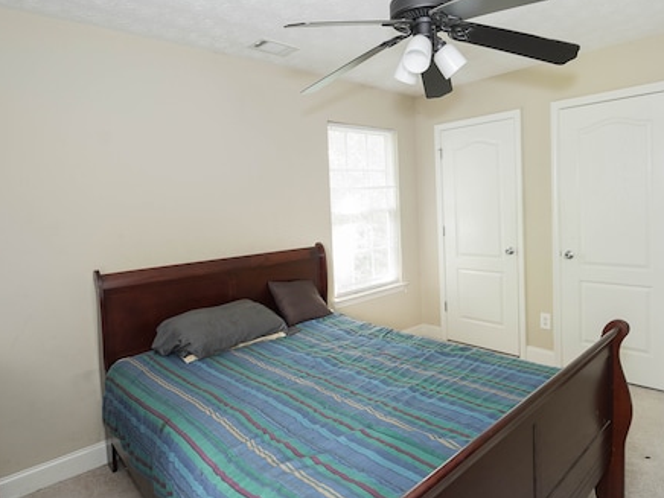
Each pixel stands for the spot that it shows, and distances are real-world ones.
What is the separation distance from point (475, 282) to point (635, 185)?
1526mm

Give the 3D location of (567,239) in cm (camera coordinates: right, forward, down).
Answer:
(187, 346, -8)

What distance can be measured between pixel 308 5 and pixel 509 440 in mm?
2184

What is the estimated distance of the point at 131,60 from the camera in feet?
8.71

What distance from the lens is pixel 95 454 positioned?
263 cm

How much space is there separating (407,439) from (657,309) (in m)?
2.55

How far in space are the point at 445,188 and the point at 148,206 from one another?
2.67 m

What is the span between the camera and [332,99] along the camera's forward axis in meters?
3.67

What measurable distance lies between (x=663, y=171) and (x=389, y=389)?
2508mm

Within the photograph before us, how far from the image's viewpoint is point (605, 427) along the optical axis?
2.01m

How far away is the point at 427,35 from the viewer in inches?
60.0

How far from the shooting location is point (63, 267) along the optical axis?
249 centimetres

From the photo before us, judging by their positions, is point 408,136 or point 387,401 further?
point 408,136

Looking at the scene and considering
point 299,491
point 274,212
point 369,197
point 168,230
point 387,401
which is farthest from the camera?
point 369,197

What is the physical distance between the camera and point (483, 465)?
49.4 inches

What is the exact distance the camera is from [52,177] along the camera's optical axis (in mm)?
2428

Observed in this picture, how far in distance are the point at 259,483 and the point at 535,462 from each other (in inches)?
35.9

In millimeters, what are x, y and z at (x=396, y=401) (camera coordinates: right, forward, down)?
(273, 1865, 631)

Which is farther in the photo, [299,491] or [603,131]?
[603,131]

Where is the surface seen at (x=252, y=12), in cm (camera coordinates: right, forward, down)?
(-43, 237, -128)

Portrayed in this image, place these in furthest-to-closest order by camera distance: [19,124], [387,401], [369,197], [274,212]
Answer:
[369,197] > [274,212] > [19,124] > [387,401]

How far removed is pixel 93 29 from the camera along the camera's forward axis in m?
2.51

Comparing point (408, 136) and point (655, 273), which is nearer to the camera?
point (655, 273)
